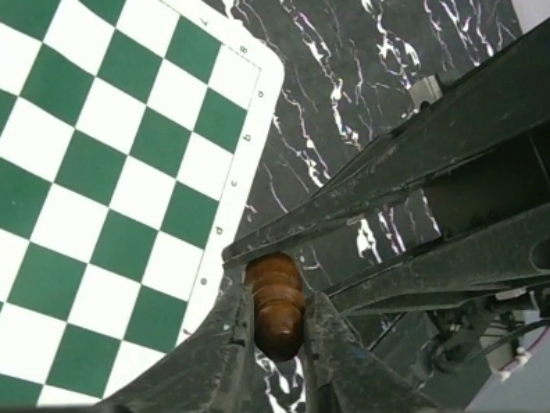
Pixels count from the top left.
Estimate depth: point (202, 289).
Answer: 41.3 centimeters
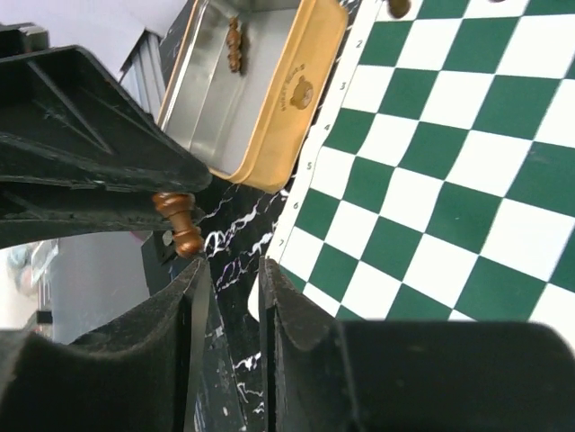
Estimate depth: point (320, 332).
Answer: 7.5 centimeters
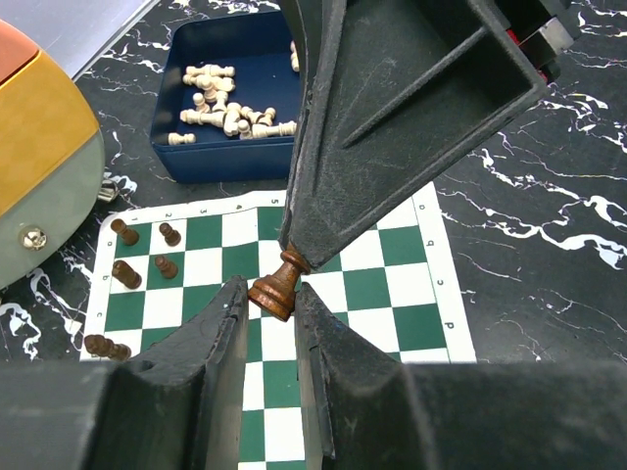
Estimate depth: point (432, 170).
Answer: 12.3 centimeters
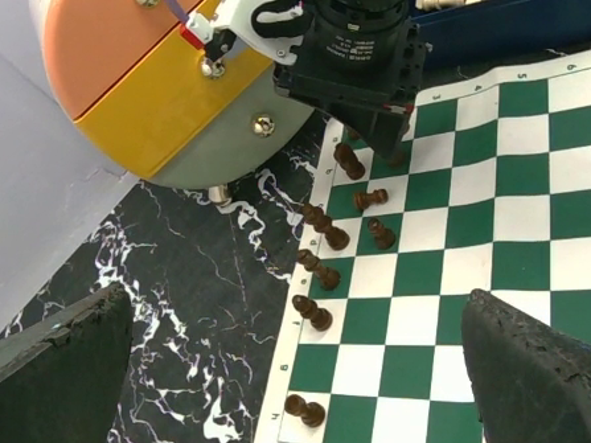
Estimate depth: point (242, 247).
Answer: 53.5 centimeters
